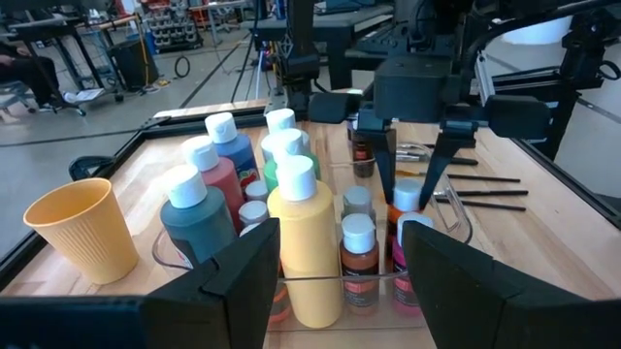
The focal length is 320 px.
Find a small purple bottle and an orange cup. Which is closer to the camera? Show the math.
Small purple bottle: at (234, 146), depth ≈ 31.5 cm
Orange cup: at (72, 203), depth ≈ 35.3 cm
Depths: 31.5 < 35.3
Closer to the camera: small purple bottle
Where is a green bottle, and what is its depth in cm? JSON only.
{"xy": [287, 143], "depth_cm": 25.4}
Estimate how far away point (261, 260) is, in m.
0.082
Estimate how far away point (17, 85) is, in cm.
349.0
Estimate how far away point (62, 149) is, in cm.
280.3
